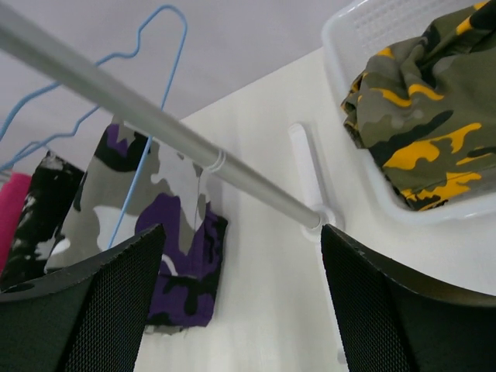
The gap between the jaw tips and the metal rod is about 5.4 inches.
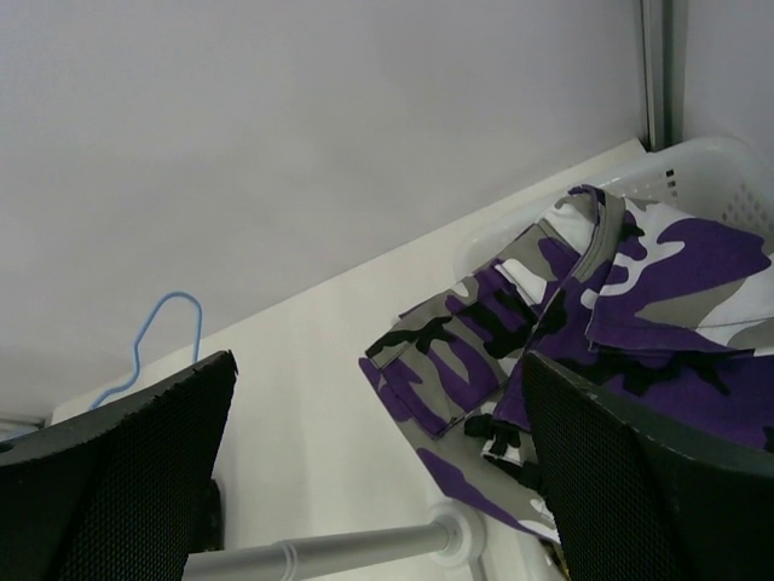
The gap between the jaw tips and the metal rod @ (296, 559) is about 7.5 inches.
